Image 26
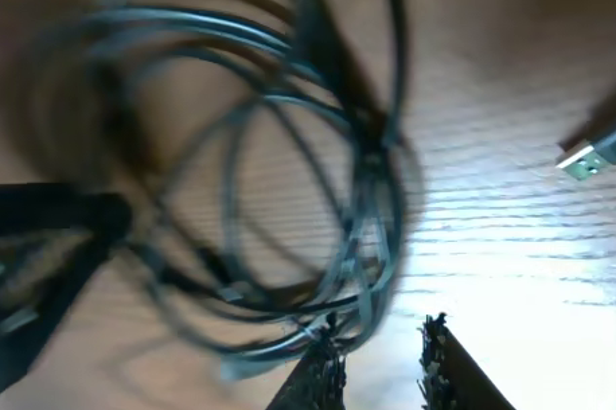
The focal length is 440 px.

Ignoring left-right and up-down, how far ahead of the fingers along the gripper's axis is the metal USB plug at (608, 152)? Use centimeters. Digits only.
6.6

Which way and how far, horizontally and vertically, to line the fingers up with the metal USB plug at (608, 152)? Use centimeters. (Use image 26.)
right: 7.9, up: 2.9

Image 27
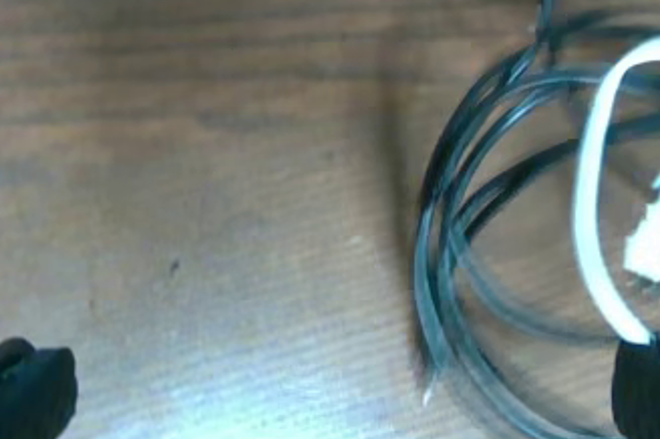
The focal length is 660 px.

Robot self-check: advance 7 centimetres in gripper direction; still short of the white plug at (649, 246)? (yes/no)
yes

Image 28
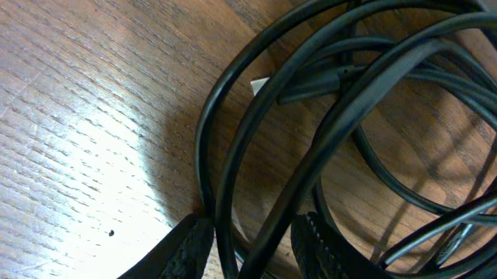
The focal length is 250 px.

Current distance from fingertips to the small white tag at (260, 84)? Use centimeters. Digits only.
5.4

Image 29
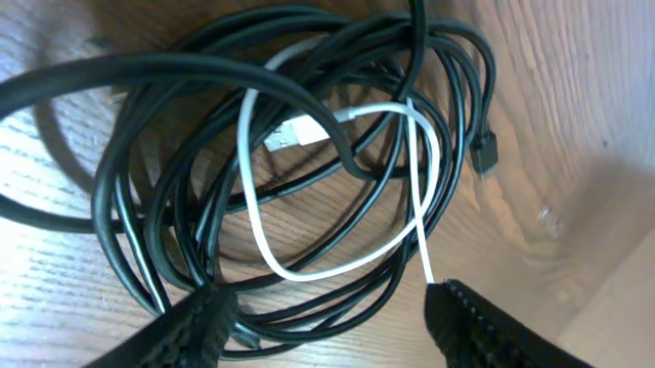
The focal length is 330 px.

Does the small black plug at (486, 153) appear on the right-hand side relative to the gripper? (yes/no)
yes

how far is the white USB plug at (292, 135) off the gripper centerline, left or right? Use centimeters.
left: 1.3

